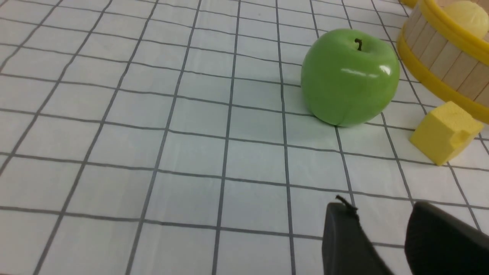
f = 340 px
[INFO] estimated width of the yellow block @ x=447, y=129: 1.9 inches
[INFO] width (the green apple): 3.0 inches
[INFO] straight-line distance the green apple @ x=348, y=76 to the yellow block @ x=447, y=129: 3.8 inches
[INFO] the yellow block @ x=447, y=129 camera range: 11.1 inches
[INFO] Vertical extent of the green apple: 2.8 inches
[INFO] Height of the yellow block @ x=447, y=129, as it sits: 1.4 inches
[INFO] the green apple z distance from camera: 10.4 inches
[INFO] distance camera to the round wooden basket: 13.7 inches
